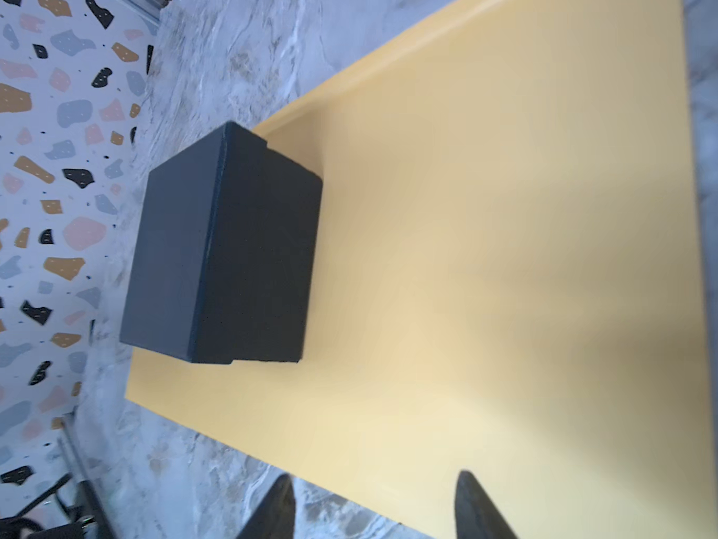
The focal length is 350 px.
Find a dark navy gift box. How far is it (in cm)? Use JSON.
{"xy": [216, 245], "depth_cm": 19.6}
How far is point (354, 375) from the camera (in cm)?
21.3
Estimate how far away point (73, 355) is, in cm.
65.1
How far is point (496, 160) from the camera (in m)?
0.17
